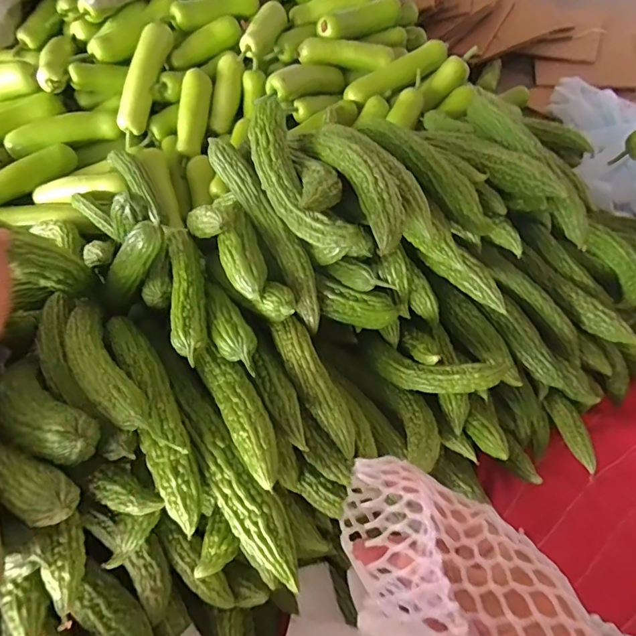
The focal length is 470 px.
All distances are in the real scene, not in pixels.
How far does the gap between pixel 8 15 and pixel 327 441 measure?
4.034ft

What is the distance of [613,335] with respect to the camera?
2.307 ft

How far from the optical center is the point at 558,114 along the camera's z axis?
4.142 feet

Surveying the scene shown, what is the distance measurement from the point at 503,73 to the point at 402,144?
1.020m

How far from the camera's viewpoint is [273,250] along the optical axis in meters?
0.585

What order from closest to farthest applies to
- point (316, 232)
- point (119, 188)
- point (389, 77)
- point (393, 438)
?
point (316, 232), point (393, 438), point (119, 188), point (389, 77)

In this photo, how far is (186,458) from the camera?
47.4 centimetres

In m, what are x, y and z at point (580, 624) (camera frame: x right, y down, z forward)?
(0.130, 0.152, 0.232)

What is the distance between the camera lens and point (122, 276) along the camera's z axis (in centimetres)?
59.1

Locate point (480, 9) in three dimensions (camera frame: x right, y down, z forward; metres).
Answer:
(0.508, -0.967, 1.463)

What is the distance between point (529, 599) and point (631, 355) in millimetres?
671

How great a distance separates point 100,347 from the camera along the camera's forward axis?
0.536m

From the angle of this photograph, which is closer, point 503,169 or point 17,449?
point 17,449

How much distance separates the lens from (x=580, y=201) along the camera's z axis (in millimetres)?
684

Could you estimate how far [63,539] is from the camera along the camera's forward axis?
0.438m

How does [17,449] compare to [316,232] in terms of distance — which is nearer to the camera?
[17,449]

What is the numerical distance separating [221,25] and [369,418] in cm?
97.6

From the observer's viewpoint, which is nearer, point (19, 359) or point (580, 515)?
point (19, 359)

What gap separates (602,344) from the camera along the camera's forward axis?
2.386ft

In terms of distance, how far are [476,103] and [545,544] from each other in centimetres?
71.7

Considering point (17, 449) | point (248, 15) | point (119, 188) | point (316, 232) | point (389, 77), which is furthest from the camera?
point (248, 15)

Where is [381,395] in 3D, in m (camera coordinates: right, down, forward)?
(0.091, 0.111, 0.672)

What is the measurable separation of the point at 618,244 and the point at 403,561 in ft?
2.349
